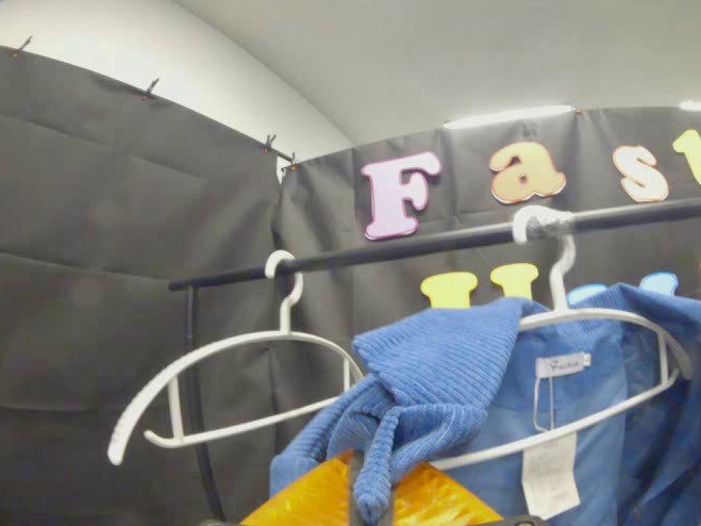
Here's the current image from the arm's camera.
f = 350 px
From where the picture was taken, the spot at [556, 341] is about 22 centimetres away.
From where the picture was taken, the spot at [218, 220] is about 111 centimetres away.
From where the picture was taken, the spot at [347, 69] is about 231 centimetres away.
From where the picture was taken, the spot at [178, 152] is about 103 centimetres away.
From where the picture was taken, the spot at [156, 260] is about 88 centimetres away.
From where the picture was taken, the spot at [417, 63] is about 217 centimetres away.
